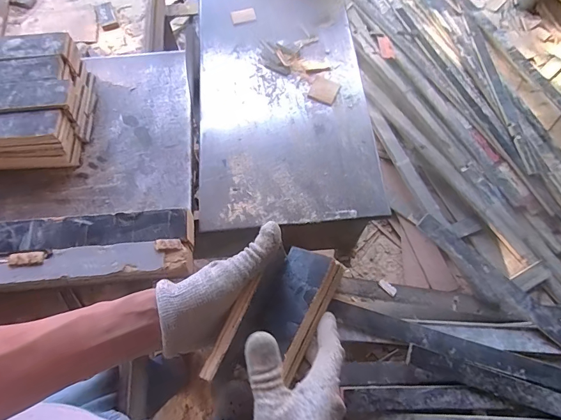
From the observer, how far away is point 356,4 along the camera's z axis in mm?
1747

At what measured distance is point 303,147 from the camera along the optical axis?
32.40 inches

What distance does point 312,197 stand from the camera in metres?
0.77

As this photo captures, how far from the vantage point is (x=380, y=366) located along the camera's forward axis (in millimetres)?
1163

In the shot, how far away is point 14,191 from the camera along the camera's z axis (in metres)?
0.80

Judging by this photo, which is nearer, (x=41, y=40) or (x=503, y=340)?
(x=41, y=40)

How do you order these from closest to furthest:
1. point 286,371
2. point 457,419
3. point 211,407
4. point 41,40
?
point 286,371 → point 41,40 → point 457,419 → point 211,407

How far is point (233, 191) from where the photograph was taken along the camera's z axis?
787 mm

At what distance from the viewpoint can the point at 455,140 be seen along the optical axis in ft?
4.89

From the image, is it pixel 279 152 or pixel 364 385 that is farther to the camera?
pixel 364 385

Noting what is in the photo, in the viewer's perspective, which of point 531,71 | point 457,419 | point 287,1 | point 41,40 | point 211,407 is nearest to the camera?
point 41,40

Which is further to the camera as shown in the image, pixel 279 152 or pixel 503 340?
pixel 503 340

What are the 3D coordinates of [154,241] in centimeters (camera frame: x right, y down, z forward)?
(-23.1, 5.8, 68.5)

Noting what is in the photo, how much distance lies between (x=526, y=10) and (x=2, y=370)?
223.4cm

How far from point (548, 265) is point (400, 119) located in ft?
2.49

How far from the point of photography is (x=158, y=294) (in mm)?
338

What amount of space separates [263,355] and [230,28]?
89.2cm

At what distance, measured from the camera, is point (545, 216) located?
139.1 centimetres

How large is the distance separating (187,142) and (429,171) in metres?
1.00

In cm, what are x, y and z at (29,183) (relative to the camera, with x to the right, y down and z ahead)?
(-55.0, -5.8, 81.5)

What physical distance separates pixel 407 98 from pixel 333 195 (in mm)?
996

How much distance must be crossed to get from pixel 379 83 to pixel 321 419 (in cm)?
150.1

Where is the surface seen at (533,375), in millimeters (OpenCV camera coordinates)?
(741, 485, 1088)
